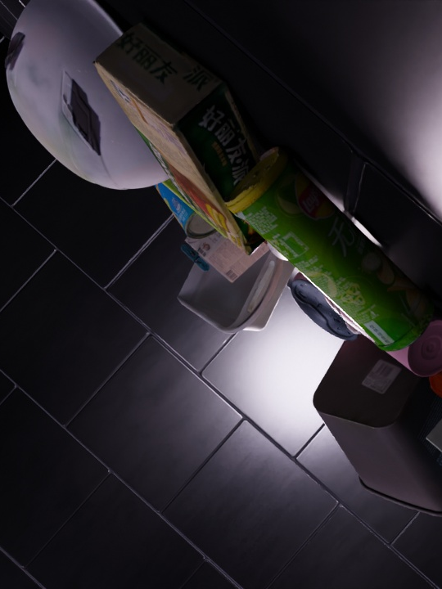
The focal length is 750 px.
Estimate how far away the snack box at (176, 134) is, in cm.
71.8
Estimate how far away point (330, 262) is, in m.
0.66
